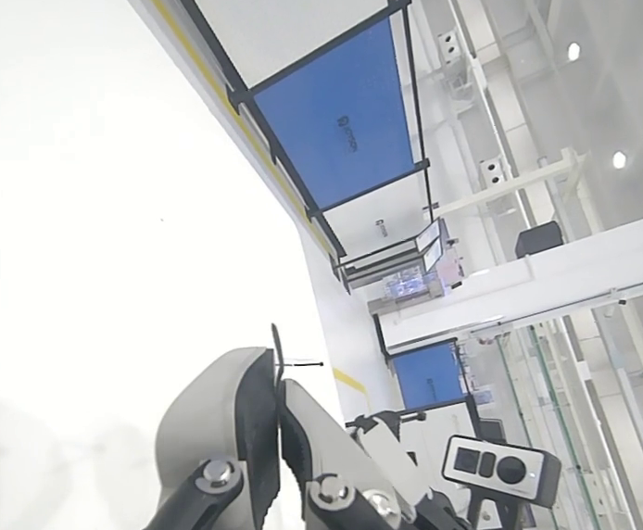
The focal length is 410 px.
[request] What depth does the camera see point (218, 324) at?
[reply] The camera is 36.5 cm from point (218, 324).
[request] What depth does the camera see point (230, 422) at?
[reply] 9.2 cm or so.
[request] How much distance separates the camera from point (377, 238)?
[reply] 312.7 cm from the camera.
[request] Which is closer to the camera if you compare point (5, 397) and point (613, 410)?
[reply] Should be point (5, 397).
